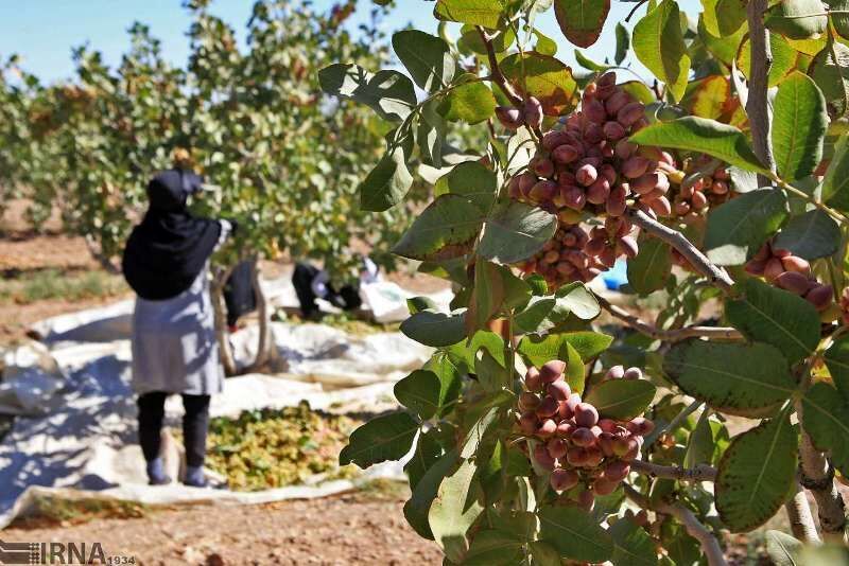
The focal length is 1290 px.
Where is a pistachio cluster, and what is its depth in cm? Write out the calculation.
Position in the image: (590, 180)
Opposite edges: (575, 280), (609, 72)
Size in the image = √((609 − 575)² + (280 − 72)²) = 211 px
Actual size ≈ 15.7 cm
Distance from the camera = focal length × actual size / size in the image = 1290 × 15.7 / 211 = 96.0 cm
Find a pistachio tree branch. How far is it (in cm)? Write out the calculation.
Position in the image: (669, 333)
Opposite edges: (599, 304), (741, 339)
Size in the image = √((741 − 599)² + (339 − 304)²) = 146 px
Actual size ≈ 11.9 cm
Distance from the camera = focal length × actual size / size in the image = 1290 × 11.9 / 146 = 105.1 cm
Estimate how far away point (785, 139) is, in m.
0.894
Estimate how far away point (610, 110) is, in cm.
96.7
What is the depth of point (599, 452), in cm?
97.6
